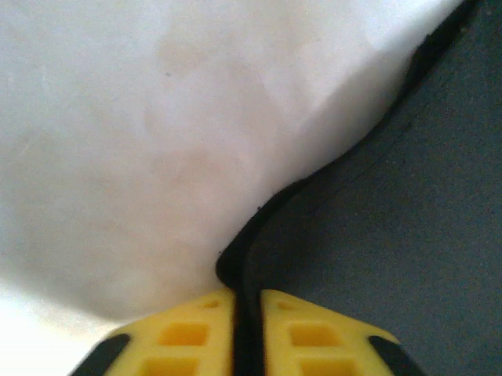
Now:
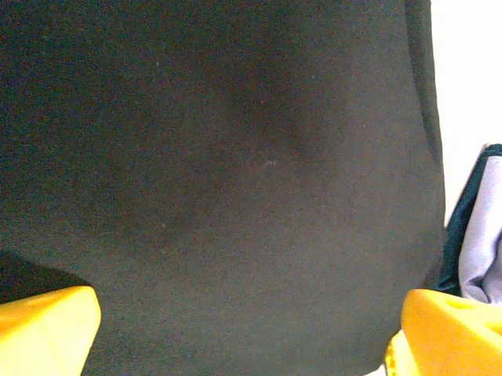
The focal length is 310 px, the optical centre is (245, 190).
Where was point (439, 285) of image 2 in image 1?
out of view
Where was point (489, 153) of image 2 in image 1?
out of view
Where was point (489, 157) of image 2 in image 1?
out of view
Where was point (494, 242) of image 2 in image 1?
out of view
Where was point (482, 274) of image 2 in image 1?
out of view
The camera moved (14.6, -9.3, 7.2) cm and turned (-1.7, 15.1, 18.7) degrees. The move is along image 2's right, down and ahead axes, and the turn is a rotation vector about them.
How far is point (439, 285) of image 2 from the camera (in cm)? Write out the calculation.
Same point in image 1: out of view, so can't triangulate
Depth by eye ≈ 39.5 cm
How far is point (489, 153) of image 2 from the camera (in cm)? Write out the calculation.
Same point in image 1: out of view, so can't triangulate
Depth by eye ≈ 40.9 cm
